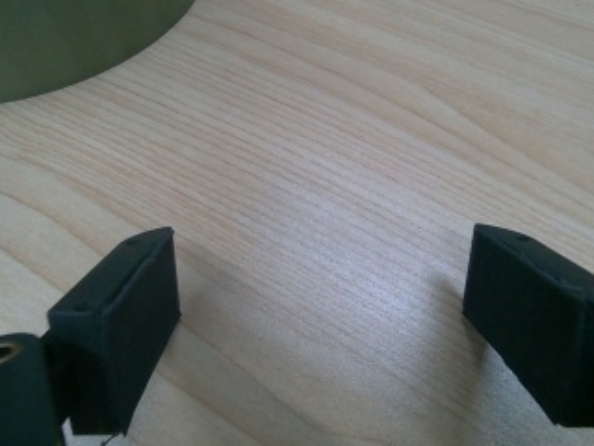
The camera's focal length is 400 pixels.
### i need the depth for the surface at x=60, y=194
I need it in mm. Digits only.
119

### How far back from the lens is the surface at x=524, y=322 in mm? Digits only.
72

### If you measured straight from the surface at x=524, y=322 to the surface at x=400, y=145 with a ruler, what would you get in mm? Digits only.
73

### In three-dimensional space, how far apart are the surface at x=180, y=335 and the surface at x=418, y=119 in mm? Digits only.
101

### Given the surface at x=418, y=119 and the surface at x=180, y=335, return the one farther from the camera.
surface at x=418, y=119

